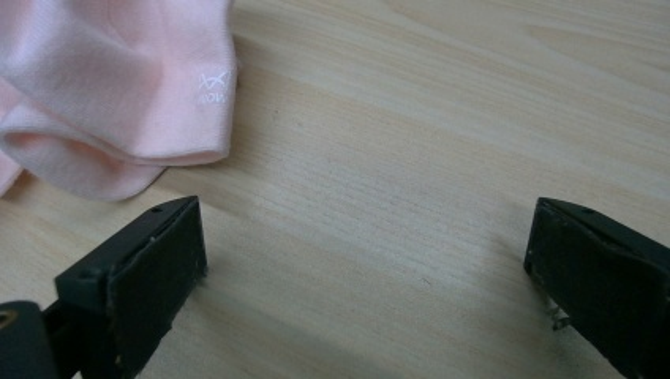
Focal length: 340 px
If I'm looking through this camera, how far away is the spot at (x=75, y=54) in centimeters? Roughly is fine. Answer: 8
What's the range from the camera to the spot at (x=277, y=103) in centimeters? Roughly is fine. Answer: 13
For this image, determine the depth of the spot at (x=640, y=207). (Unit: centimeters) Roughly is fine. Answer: 11
